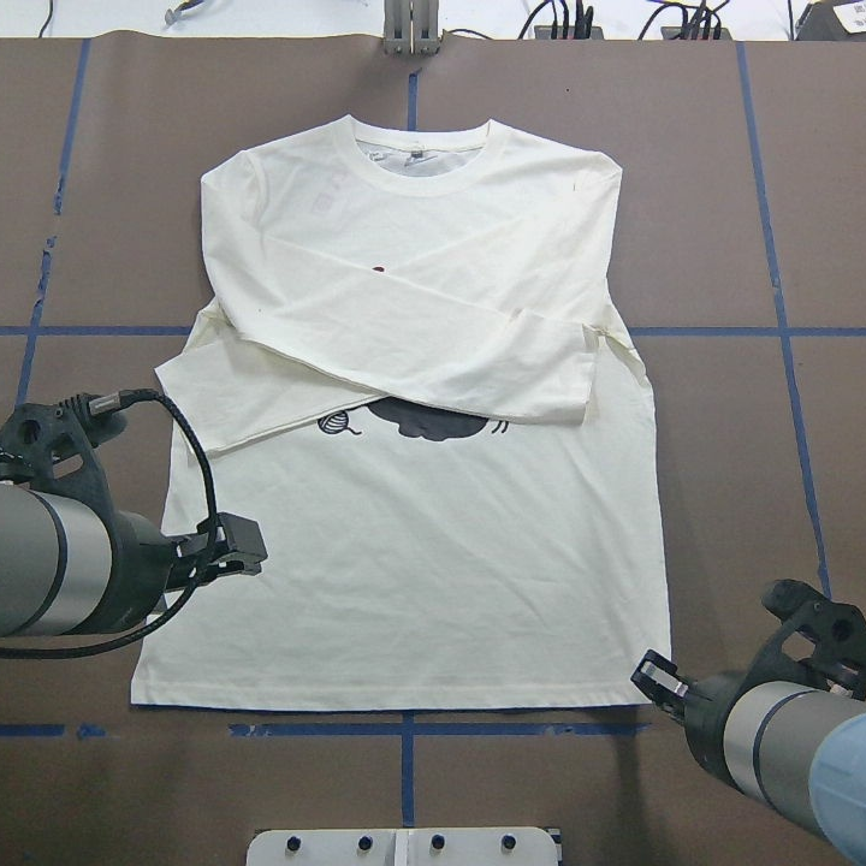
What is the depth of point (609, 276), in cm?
91.8
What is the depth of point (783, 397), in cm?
87.5
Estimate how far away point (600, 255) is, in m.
0.923
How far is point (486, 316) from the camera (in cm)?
89.6
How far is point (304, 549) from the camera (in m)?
0.812
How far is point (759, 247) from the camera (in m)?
0.936
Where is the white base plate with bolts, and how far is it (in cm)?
(474, 846), 71.0 cm
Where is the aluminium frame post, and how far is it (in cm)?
(410, 27), 98.9 cm
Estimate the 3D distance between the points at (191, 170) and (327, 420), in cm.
35.7
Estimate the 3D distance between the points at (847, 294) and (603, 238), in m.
0.275
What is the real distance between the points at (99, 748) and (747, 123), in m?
0.966
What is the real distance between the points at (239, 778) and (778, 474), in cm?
59.2
